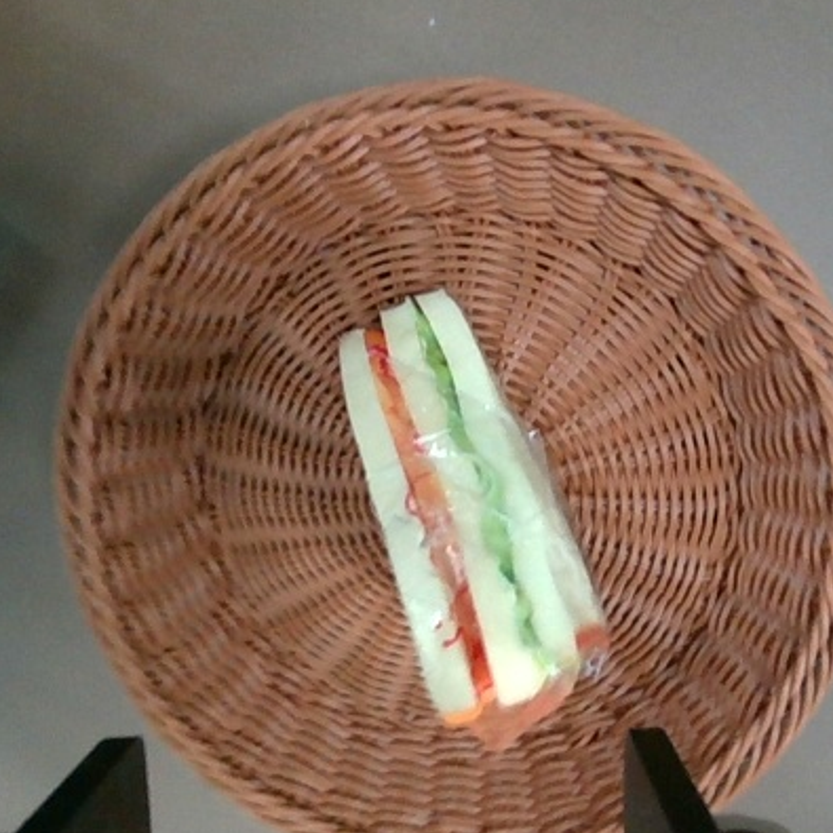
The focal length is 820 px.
Would the hand remain short of the basket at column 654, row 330 following a 300 mm forward move along its axis? -> No
If I want the fingers aimed exactly at the basket, how do I shift them without going forward? I need it in millimetres. Reply in plain English. -> The move is 70 mm to the right and 79 mm up.
